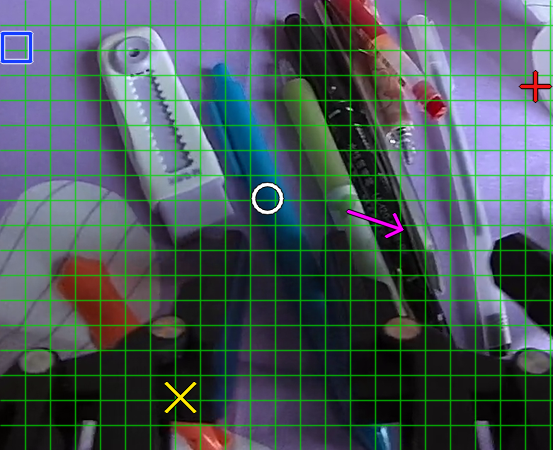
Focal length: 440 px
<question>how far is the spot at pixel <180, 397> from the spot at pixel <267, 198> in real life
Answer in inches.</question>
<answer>3.0 in</answer>
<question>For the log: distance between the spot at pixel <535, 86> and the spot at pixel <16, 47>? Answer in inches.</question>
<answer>9.4 in</answer>
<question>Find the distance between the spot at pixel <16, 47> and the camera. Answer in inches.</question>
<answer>5.5 in</answer>
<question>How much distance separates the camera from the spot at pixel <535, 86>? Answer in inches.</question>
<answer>7.1 in</answer>
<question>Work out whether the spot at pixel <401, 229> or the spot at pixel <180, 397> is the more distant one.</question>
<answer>the spot at pixel <401, 229></answer>
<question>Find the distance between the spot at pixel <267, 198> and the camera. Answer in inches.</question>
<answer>5.3 in</answer>
